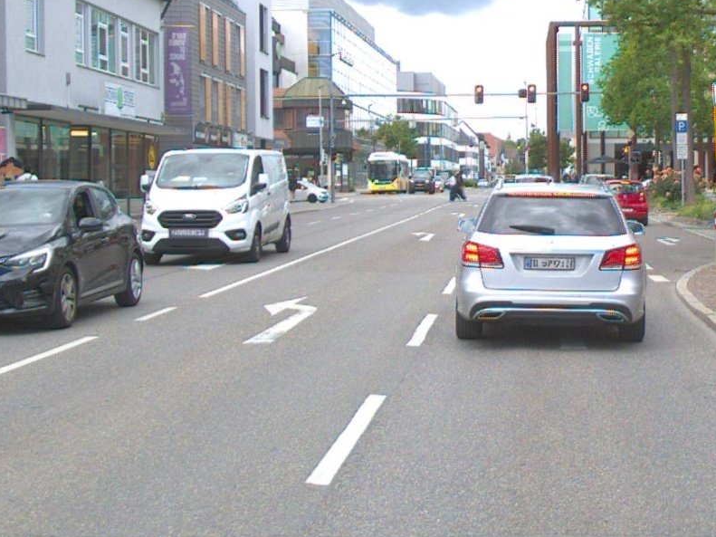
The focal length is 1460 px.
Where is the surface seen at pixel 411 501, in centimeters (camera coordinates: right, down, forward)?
(26, 105, 706)

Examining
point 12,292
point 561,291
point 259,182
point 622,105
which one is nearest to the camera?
point 561,291

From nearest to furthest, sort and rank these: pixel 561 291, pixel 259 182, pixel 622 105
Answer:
1. pixel 561 291
2. pixel 259 182
3. pixel 622 105

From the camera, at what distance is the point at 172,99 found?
56032 mm

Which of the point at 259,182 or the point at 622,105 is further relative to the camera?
the point at 622,105

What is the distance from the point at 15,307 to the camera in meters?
15.0

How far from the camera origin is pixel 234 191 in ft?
86.3

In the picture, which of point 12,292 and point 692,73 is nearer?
point 12,292

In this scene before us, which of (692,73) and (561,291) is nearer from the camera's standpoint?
(561,291)

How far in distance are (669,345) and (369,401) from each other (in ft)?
14.6

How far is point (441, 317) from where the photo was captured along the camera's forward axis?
16201 mm

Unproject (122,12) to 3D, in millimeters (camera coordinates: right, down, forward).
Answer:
(-7818, -8219, 50387)

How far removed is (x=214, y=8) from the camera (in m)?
64.1

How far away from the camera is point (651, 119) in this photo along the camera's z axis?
230 ft

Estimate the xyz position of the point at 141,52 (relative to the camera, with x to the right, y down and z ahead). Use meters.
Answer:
(-7.66, -7.37, 53.71)

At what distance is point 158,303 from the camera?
17905 mm

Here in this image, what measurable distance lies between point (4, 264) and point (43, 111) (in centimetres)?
2545

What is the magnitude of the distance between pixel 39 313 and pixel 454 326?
412 cm

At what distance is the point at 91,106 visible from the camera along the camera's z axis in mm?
46898

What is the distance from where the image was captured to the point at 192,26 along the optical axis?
60075 millimetres

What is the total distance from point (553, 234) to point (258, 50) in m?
62.6

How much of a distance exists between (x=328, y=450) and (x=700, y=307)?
31.0 feet

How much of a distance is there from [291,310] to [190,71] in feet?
145
